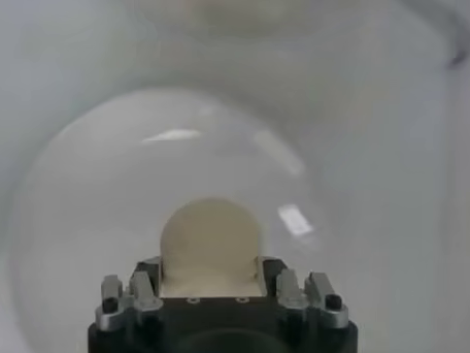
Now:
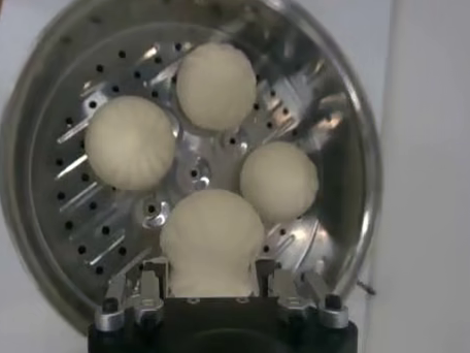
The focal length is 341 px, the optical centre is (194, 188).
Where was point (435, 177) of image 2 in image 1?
out of view
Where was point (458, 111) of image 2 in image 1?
out of view
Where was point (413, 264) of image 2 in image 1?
out of view
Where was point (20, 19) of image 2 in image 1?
out of view
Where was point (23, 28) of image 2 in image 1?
out of view
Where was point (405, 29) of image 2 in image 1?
out of view
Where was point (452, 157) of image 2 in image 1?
out of view
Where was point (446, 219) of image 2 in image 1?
out of view
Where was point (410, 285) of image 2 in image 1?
out of view
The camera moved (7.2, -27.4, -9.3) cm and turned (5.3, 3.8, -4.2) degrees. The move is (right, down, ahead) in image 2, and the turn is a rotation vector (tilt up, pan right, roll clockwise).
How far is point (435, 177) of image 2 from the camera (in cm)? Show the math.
Match in image 1: out of view, so can't triangulate
Depth by eye ≈ 50.9 cm
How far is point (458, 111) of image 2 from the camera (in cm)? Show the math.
Match in image 1: out of view, so can't triangulate
Depth by eye ≈ 49.9 cm
